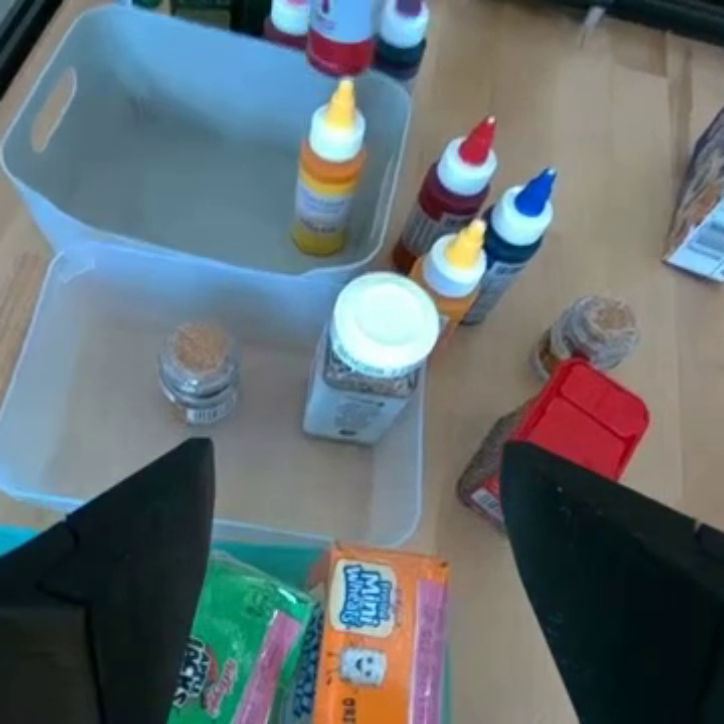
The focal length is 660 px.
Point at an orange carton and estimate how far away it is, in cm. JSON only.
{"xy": [379, 634], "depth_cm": 19.4}
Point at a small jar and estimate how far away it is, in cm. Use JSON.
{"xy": [200, 350], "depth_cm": 30.6}
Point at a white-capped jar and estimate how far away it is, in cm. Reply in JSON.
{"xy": [383, 328], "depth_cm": 26.8}
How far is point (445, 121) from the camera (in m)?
0.48
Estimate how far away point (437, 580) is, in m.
0.21
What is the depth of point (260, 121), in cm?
41.8
